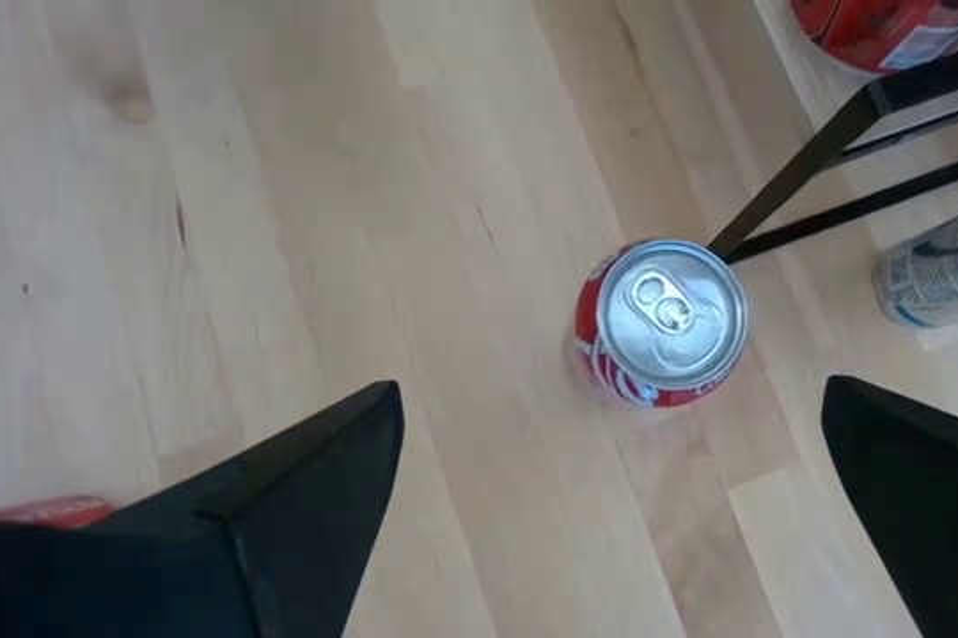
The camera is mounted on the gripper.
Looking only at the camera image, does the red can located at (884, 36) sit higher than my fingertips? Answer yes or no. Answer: Yes.
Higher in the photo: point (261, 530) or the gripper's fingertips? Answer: The gripper's fingertips.
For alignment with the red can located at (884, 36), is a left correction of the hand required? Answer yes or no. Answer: No.
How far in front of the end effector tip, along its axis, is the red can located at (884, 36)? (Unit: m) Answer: 0.10 metres.
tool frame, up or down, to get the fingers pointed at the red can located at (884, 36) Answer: Up.
